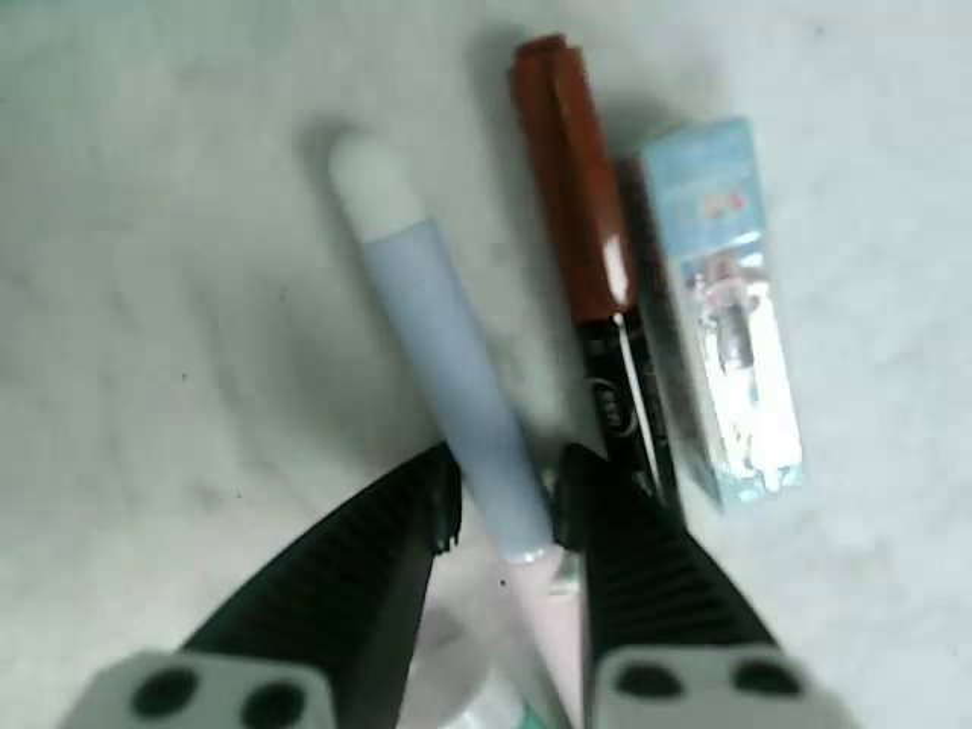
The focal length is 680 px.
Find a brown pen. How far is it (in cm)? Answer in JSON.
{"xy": [549, 79], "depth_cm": 10.9}
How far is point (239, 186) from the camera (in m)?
0.116
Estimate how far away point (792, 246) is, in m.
0.127
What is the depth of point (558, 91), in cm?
10.9
